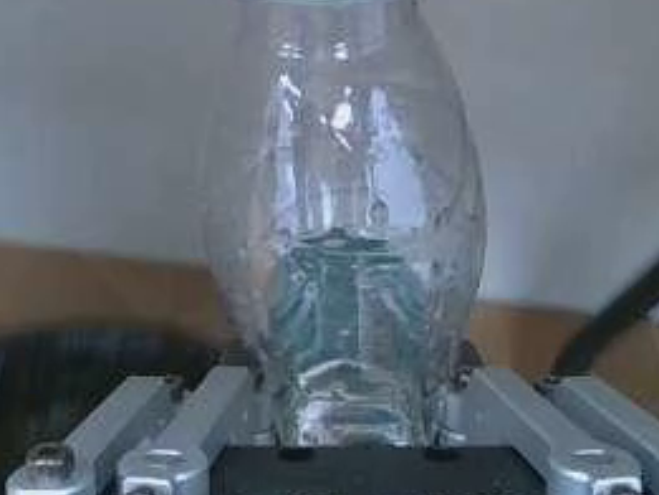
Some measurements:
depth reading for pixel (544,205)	0.811 m.
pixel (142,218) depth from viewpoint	0.784 m.
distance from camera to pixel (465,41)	0.701 m.
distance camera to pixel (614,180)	0.793 m.
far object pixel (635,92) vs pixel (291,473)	Pixel (635,92).
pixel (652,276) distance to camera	0.737 m.
